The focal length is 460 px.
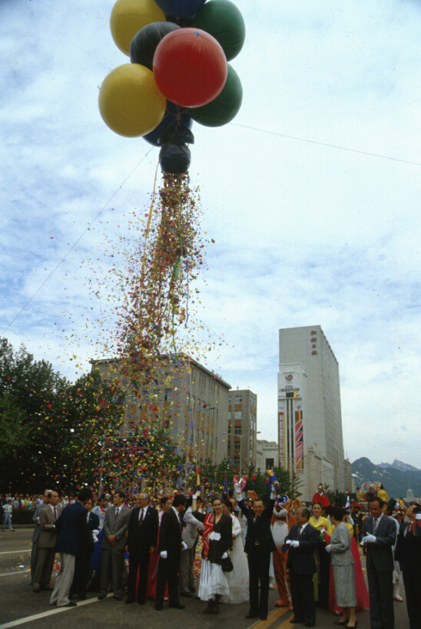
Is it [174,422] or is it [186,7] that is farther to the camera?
[174,422]

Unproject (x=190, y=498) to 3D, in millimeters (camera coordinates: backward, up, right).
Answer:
(-8891, -3582, -380)

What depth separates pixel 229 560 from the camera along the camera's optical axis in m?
6.63

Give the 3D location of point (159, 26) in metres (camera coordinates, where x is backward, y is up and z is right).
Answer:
(-5.95, 3.74, -0.66)

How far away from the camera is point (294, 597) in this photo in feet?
20.8

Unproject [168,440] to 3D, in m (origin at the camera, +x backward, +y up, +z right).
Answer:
(-10.05, -2.77, -0.92)

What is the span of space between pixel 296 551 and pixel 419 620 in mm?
1665

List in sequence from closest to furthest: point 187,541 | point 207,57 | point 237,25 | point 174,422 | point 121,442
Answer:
point 207,57
point 237,25
point 187,541
point 121,442
point 174,422

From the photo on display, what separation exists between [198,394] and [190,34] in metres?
43.5

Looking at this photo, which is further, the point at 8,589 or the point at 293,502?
the point at 293,502

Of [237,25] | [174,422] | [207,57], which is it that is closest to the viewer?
[207,57]

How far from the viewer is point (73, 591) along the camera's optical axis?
6742mm

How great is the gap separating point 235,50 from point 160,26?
119cm

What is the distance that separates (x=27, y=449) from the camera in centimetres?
2862

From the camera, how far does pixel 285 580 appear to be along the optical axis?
7273 mm

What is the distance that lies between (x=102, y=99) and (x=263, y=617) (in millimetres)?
7202

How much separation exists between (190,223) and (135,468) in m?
5.56

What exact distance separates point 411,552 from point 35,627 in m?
4.69

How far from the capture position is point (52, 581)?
7.91 m

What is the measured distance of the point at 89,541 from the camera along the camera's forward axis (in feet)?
22.9

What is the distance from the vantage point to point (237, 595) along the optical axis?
7230 mm

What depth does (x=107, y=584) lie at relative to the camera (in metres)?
7.16
